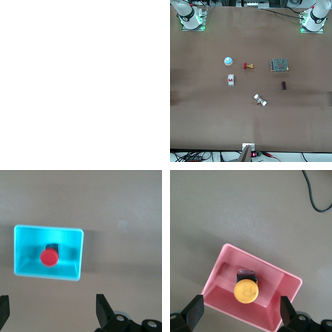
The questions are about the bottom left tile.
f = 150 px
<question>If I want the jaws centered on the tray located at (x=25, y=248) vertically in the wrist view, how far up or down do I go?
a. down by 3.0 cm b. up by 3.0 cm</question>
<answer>b. up by 3.0 cm</answer>
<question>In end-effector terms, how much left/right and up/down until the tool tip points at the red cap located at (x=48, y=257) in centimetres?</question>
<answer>left by 1.8 cm, up by 1.9 cm</answer>
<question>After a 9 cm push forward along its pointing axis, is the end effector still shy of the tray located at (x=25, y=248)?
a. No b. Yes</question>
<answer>b. Yes</answer>
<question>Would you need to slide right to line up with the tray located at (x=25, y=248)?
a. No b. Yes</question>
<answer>a. No</answer>
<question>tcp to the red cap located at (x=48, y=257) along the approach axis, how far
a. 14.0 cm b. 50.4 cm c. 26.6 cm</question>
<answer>a. 14.0 cm</answer>
